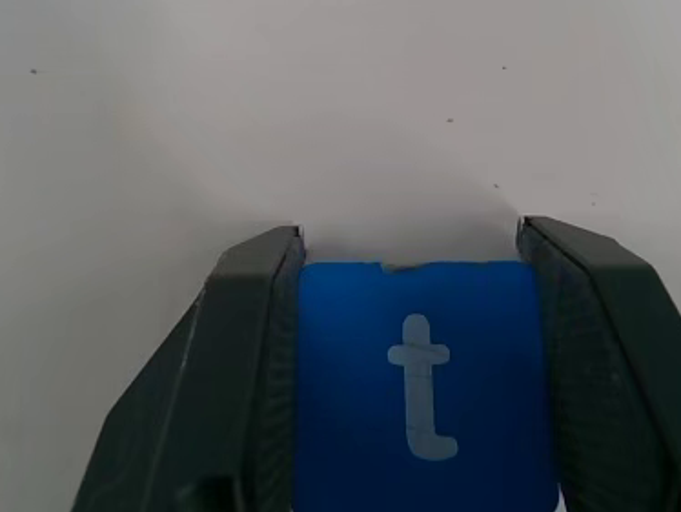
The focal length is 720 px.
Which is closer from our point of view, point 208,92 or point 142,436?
point 142,436

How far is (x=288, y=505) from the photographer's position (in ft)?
0.265

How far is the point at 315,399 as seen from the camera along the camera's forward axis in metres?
0.088

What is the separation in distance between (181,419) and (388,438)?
3.0cm

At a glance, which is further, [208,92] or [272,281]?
[208,92]

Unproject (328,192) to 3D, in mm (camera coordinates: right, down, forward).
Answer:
(-2, -10, 108)

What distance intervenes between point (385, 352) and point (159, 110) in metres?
0.052

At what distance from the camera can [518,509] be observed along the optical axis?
86mm

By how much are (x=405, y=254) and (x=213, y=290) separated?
0.039m

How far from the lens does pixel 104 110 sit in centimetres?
10.9

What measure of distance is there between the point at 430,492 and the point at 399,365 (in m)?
0.015

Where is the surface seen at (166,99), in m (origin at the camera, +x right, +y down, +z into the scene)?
(-0.027, -0.024, 0.110)

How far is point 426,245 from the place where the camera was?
108mm

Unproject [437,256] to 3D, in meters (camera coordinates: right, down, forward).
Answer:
(0.015, 0.000, 0.108)

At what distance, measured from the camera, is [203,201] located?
107 mm

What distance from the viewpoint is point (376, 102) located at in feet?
0.360

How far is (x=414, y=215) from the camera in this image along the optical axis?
0.355ft

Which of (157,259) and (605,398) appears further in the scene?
(157,259)

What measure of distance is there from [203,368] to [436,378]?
0.032 meters

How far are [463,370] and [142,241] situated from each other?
0.050m

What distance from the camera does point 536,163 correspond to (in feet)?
0.357
